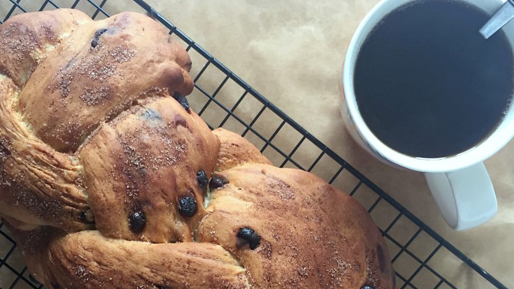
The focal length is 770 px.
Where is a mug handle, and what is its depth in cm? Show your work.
Pixel: (464, 196)
Endpoints: (425, 173), (494, 215)
Span in pixels = √((494 - 425)² + (215 - 173)²) = 81 px
Real span ≈ 3.9 cm
Depth = focal length × real span / span in pixels = 770 × 3.9 / 81 = 37.1 cm
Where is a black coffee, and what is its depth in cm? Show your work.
Pixel: (434, 78)
Endpoints: (374, 133), (488, 18)
Span in pixels = √((488 - 374)² + (133 - 18)²) = 162 px
Real span ≈ 7.3 cm
Depth = focal length × real span / span in pixels = 770 × 7.3 / 162 = 34.7 cm
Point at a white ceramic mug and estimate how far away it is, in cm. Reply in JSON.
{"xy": [463, 167], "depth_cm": 34.5}
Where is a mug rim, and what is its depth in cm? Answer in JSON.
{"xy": [422, 161], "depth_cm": 34.8}
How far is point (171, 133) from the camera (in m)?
0.346
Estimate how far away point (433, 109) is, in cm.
35.4
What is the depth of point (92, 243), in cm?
34.2
